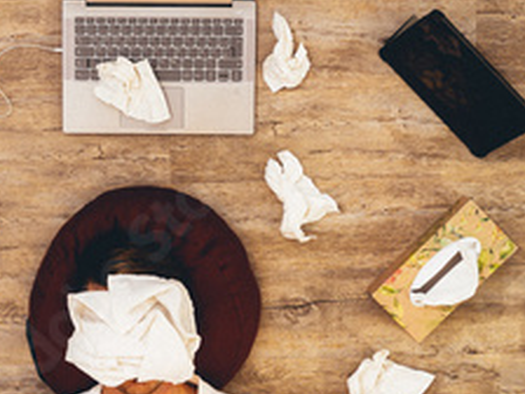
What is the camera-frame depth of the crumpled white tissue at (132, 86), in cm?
174.9
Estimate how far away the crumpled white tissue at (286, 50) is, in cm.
177.2
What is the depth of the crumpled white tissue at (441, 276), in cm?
177.0
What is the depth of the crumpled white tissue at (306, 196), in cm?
179.1
